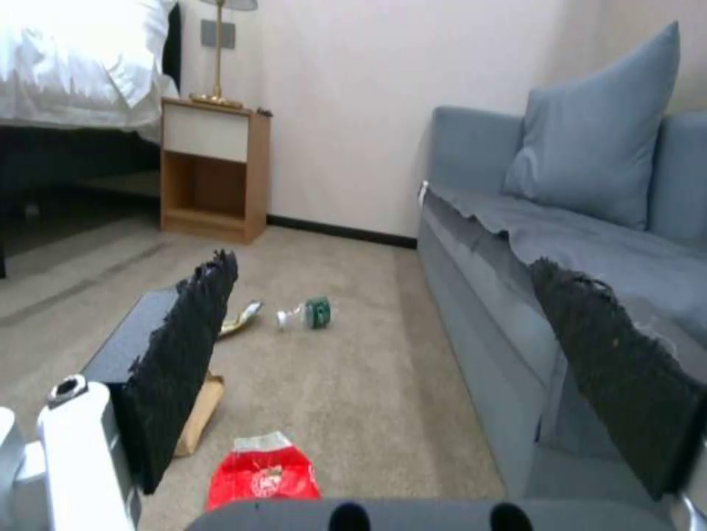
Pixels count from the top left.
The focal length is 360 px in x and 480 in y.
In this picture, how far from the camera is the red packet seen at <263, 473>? That's 53.0 cm.
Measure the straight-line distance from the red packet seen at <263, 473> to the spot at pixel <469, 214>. That's roughly 65.4 cm.
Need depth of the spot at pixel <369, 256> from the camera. That's 175.4 cm.
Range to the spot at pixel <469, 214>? It's about 90.3 cm away.
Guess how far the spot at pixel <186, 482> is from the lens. Depth: 55.4 cm.
